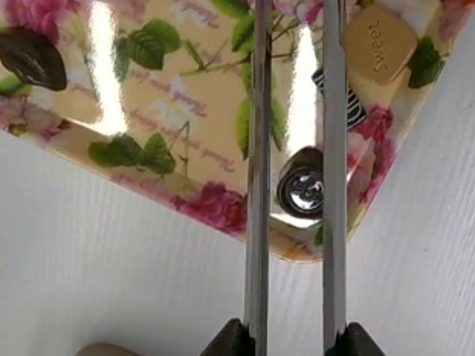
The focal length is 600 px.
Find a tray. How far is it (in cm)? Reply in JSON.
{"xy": [167, 61], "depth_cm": 24.4}
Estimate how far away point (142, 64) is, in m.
0.245
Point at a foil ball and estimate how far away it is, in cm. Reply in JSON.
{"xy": [301, 184], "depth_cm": 24.5}
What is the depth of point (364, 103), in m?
0.240
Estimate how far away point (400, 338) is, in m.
0.286
